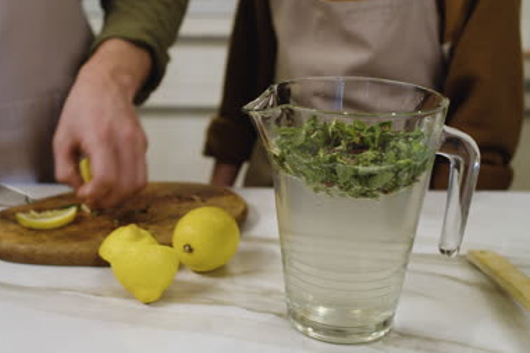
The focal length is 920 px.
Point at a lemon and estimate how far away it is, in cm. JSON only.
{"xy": [146, 270], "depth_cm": 83.7}
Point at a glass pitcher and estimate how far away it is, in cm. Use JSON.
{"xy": [355, 193], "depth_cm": 74.1}
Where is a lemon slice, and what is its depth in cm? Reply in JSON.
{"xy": [46, 218], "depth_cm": 103.6}
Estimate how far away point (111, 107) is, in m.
1.095
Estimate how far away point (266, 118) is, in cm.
77.9
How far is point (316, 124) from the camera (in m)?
0.755
